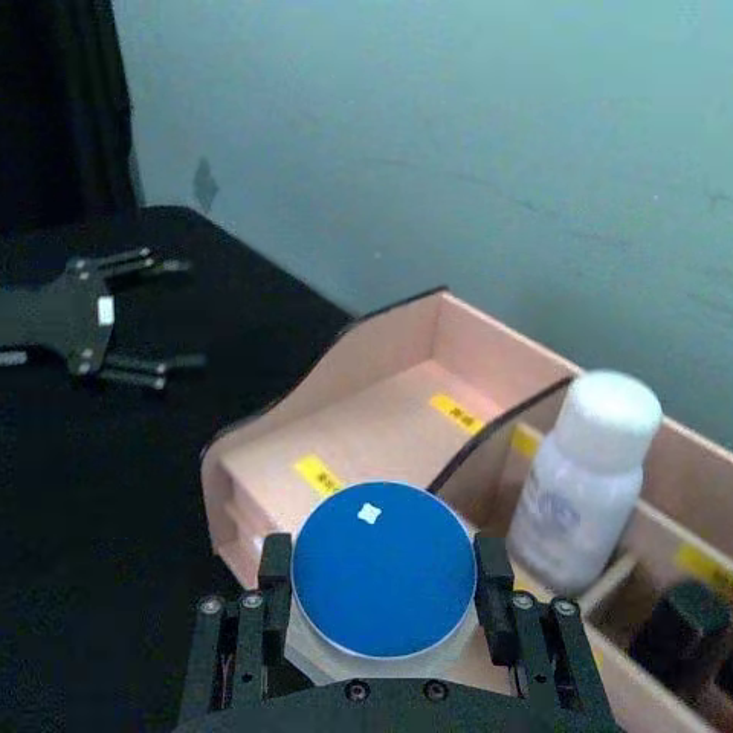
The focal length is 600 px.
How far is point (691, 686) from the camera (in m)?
0.244
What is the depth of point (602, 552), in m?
0.256
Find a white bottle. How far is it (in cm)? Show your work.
Pixel: (581, 489)
Edges: (536, 457), (634, 503)
Apparent size = sqrt((634 - 536)^2 + (503 - 457)^2) = 108 px
True size: about 4.2 cm
Depth = focal length * true size / apparent size = 600 * 4.2 / 108 = 23.3 cm
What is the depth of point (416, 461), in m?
0.347
